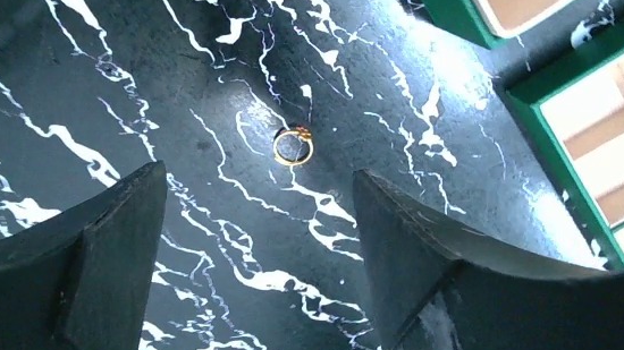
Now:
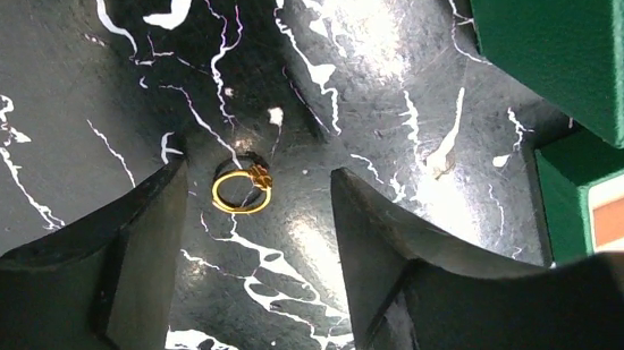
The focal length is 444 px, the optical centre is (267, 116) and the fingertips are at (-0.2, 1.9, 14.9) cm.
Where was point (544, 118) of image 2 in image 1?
[504, 65]
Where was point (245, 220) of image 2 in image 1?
[300, 171]
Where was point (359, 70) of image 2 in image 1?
[354, 51]
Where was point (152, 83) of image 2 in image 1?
[226, 79]
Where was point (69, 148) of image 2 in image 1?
[181, 130]
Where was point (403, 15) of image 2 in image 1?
[374, 10]
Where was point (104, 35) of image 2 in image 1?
[195, 53]
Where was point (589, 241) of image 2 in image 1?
[565, 157]
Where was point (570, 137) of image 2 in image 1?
[530, 77]
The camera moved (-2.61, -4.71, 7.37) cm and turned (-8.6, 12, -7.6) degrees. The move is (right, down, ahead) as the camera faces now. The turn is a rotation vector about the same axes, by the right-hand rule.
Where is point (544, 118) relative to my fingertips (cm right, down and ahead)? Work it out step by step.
Same point in image 1: (504, 65)
Lens distortion: small
Corrected for the turn = (504, 65) rotated by (8.6, -12, 7.6) degrees = (407, 27)
Shift in x = 407 − 544 = -137 px
Pixels from centre = 407 − 267 = 140 px
Depth = (focal length × move right − pixels from centre × move ahead) / shift = (444 × (-2.61) − 140 × 7.37) / (-137) = (-1158.84 − 1031.8) / (-137) = -2190.64 / (-137) = 16.0 cm
Right of the camera = (x − centre x) × depth / focal length = (544 − 267) × 16.0 / 444 = 10.0 cm
Down from the camera = (y − centre y) × depth / focal length = (118 − 116) × 16.0 / 444 = 0.1 cm
Offset = (right, down, depth) − fingertips = (10.0, 0.1, 16.0) − (-0.2, 1.9, 14.9) = (10.2, -1.8, 1.1) cm
Is that point where the fingertips would close? no
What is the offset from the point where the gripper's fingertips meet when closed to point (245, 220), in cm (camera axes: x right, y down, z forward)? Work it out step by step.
Same point in image 1: (300, 171)
Lens distortion: small
Corrected for the turn = (300, 171) rotated by (8.6, -12, 7.6) degrees = (204, 102)
Shift in y = 102 − 220 = -118 px
Pixels from centre = 102 − 116 = -14 px
Depth = (focal length × move down − pixels from centre × move ahead) / shift = (444 × (-4.71) − (-14) × 7.37) / (-118) = (-2091.24 − (-103.18)) / (-118) = -1988.06 / (-118) = 16.8 cm
Right of the camera = (x − centre x) × depth / focal length = (245 − 267) × 16.8 / 444 = -0.8 cm
Down from the camera = (y − centre y) × depth / focal length = (220 − 116) × 16.8 / 444 = 3.9 cm
Offset = (right, down, depth) − fingertips = (-0.8, 3.9, 16.8) − (-0.2, 1.9, 14.9) = (-0.6, 2.0, 1.9) cm
Is that point where the fingertips would close? no
